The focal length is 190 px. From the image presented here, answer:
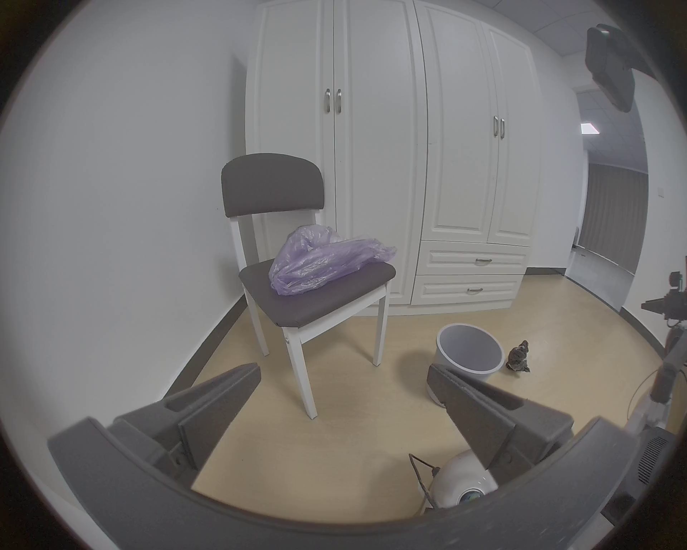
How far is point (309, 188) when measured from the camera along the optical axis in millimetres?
663

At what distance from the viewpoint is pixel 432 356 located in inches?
29.35

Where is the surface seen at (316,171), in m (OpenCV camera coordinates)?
(-0.104, -0.412, 0.669)

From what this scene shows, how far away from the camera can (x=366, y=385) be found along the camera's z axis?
2.083ft

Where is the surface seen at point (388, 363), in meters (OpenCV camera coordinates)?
(0.194, 0.368, 0.730)

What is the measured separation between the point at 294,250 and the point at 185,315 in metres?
0.590

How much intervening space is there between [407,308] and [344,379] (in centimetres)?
54.4

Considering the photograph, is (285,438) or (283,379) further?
(283,379)

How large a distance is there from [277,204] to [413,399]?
0.838 meters

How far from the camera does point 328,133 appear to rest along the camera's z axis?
0.643 metres

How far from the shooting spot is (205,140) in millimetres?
639

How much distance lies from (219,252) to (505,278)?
5.406 feet

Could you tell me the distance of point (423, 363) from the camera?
71.5 cm

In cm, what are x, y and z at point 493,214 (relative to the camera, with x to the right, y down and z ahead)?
(77.4, -31.6, 75.9)

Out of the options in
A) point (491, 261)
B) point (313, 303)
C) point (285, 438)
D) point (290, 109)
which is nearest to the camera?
point (313, 303)

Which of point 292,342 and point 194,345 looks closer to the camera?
point 292,342

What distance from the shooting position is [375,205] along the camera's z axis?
0.773m

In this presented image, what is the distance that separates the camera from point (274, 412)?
52.9 cm

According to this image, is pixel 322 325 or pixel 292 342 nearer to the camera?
pixel 292 342

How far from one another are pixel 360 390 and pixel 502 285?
1043mm

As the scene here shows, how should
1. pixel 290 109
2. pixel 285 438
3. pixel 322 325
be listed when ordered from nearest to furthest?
1. pixel 322 325
2. pixel 285 438
3. pixel 290 109

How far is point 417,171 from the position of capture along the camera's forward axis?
2.300ft

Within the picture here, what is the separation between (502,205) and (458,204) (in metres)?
0.287
